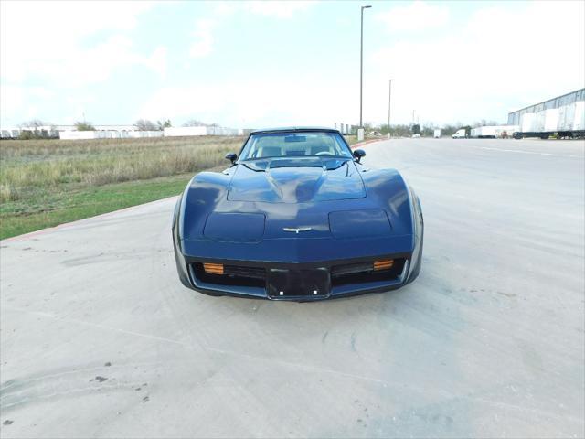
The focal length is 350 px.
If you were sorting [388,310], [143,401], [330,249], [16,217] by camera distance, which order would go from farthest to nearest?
1. [16,217]
2. [388,310]
3. [330,249]
4. [143,401]

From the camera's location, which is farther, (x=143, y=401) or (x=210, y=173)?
(x=210, y=173)

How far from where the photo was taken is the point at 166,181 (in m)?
9.86

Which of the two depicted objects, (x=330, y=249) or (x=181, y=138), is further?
(x=181, y=138)

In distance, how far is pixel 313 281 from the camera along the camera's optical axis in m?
1.87

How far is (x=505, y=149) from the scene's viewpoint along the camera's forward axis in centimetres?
1747

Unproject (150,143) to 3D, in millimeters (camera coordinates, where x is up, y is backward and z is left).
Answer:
(9712, -44188, 18087)

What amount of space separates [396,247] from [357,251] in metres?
0.23

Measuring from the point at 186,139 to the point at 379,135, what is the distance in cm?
3429

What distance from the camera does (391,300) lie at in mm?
2352

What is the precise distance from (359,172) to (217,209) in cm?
124

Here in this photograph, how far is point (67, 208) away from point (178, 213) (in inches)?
201

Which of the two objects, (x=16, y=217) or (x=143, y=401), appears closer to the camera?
(x=143, y=401)

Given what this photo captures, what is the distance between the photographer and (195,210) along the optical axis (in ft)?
7.02

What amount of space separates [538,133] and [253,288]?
5121 centimetres

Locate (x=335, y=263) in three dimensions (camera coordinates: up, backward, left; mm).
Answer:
(-238, -1867, -233)

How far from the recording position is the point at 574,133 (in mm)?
35031

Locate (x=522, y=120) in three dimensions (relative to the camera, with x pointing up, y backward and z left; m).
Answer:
(13.67, -47.88, -31.69)

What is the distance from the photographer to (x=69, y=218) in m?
5.09

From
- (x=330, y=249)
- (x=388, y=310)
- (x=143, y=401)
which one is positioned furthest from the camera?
(x=388, y=310)

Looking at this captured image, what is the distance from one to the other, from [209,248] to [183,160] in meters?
12.0

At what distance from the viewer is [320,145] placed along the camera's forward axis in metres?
3.78

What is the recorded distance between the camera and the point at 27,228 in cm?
461
